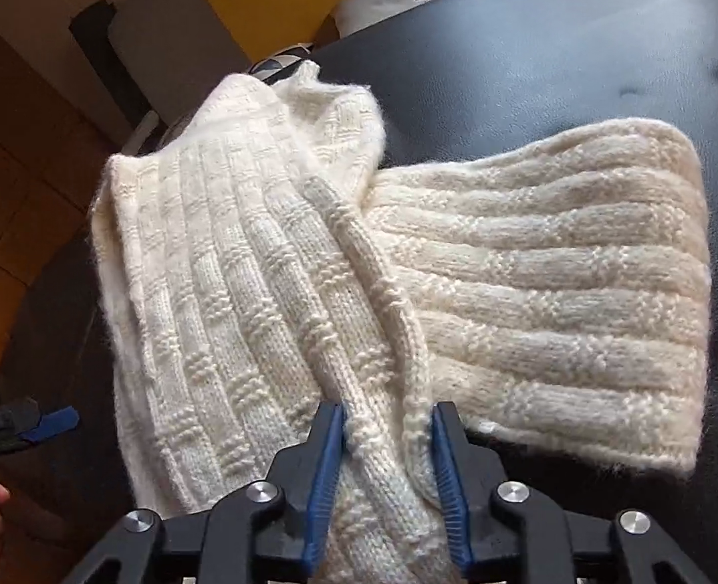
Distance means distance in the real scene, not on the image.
From the spot at (619, 337) to the spot at (615, 89) it is 14.0 cm.
Of the spot at (391, 289) and the spot at (224, 510), the one with the larger depth is the spot at (391, 289).
Weighing the spot at (159, 129) against the spot at (619, 337) for camera distance, the nearer is the spot at (619, 337).
